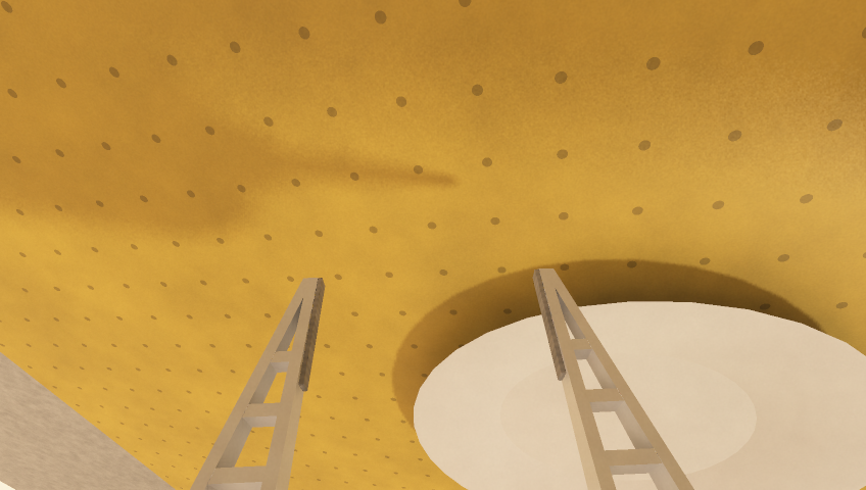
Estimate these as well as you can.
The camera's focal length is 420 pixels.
Robot, how far are your fingertips from the spot at pixel <668, 222>? Use inches. Answer in JSON.
=> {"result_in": 3.5}
What's the straight-line gap from fingertip to the plate at <687, 380>? Use inches. Answer in JSON.
=> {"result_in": 5.8}
what's the side-to-side gap from the fingers to the spot at pixel <64, 274>
Use inches. Answer in JSON. Count right as positive.
=> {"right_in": -7.7}
State the distance between the gripper fingertips and the spot at pixel <768, 229>. Use inches. Answer in JSON.
=> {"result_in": 4.7}
how far forward along the tool axis is the spot at pixel <64, 274> relative to the finger tips
Use inches. Answer in JSON.
=> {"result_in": 2.9}
